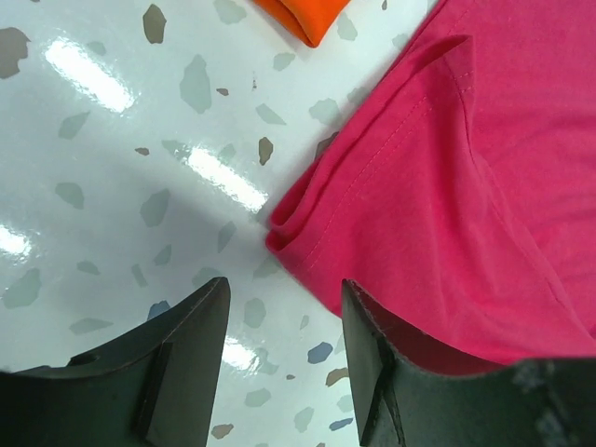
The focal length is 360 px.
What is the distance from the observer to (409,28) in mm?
188

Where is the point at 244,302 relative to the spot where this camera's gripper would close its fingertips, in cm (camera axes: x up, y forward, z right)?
(-1.2, 2.9, -2.1)

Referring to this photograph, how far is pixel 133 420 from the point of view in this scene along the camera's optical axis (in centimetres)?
6.2

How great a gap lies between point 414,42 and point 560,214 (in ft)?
0.588

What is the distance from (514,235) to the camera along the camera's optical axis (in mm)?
249

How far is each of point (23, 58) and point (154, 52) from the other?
0.043 m

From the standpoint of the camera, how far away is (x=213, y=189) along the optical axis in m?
0.161

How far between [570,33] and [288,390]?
0.951 ft

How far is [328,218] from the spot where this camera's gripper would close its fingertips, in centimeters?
5.1

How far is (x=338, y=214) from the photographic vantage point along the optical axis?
18.8 centimetres

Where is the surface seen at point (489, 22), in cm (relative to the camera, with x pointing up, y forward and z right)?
(11.8, 20.8, 10.7)

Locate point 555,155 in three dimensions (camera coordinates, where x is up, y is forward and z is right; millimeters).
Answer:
(50, 254, 178)

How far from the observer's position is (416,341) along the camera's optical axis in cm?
8.5

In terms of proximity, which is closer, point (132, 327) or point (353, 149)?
point (132, 327)

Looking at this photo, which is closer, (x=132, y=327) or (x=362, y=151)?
(x=132, y=327)

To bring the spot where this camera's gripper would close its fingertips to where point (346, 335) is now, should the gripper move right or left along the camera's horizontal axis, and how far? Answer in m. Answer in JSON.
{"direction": "right", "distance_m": 0.023}

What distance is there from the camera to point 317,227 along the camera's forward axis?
182 mm

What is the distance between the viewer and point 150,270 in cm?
15.6

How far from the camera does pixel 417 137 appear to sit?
20.1cm

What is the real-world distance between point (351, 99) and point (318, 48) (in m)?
0.029

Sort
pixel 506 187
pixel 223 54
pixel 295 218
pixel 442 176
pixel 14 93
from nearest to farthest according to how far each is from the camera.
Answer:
1. pixel 14 93
2. pixel 223 54
3. pixel 295 218
4. pixel 442 176
5. pixel 506 187

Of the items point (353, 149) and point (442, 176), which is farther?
point (442, 176)

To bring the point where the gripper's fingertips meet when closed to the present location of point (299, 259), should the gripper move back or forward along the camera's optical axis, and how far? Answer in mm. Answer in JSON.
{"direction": "forward", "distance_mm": 29}

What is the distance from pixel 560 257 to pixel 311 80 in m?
0.240

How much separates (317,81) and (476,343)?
0.199 metres

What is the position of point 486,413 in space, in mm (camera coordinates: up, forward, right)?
(-22, 41, 21)

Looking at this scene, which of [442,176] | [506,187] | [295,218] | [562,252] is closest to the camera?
[295,218]
